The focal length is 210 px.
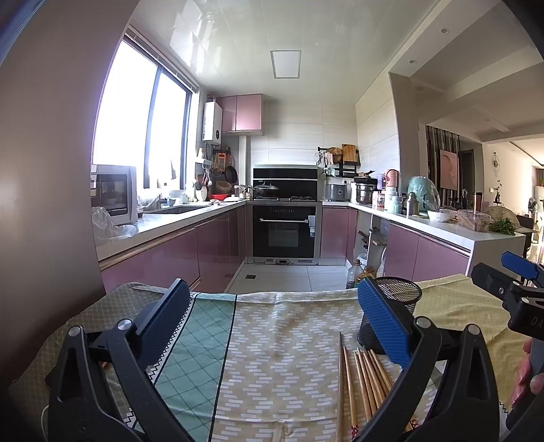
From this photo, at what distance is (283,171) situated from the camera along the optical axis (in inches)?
111.49

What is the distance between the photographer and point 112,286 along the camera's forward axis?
46.4cm

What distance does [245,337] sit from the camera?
296 mm

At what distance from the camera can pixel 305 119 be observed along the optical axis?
2.815 meters

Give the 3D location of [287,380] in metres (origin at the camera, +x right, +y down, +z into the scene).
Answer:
(0.018, 0.204, 0.208)

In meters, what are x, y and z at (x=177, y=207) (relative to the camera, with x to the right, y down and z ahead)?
(-0.819, -0.103, 1.655)

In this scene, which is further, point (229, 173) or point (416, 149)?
point (229, 173)

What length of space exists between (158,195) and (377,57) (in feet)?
7.757

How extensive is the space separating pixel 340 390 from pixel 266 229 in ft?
7.688

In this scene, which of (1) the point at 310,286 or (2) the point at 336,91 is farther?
(2) the point at 336,91

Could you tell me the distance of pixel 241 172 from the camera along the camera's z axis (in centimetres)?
292.1

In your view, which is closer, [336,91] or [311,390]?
[311,390]

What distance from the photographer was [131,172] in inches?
28.14

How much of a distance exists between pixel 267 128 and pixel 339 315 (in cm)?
295.2

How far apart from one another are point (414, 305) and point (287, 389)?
203 millimetres

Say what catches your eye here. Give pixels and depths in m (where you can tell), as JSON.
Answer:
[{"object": "chopsticks", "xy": [366, 377], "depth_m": 0.194}, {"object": "fridge wall", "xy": [44, 169]}, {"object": "mesh cup", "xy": [405, 292]}, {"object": "oven", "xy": [284, 231], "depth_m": 2.512}]

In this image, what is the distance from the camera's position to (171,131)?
6.299ft

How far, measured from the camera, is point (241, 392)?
0.610ft
